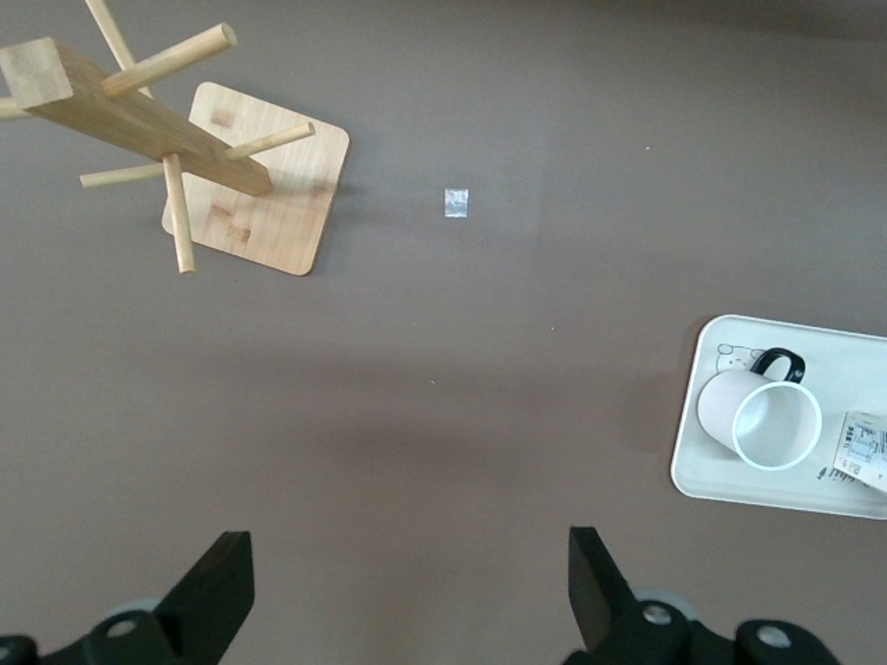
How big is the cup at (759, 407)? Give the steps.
Actual size: about 10.9 cm
Edge pixels: (741, 370), (788, 467)
Size in the image = sqrt((788 - 741)^2 + (467 - 370)^2) = 108 px
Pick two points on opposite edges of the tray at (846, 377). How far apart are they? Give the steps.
Actual size: about 22.0 cm
Edge pixels: (777, 505), (798, 325)
Size in the image = sqrt((798 - 777)^2 + (505 - 325)^2) = 181 px
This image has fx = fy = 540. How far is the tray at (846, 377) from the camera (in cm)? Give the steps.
Distance from the camera = focal length * actual size / size in the image = 540 * 22.0 / 181 = 65.6 cm
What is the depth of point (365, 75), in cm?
55.3
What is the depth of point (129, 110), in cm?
27.6
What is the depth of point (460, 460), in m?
0.618
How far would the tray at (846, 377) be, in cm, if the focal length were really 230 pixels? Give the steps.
Distance from the camera = focal length * actual size / size in the image = 230 * 22.0 / 181 = 28.0 cm
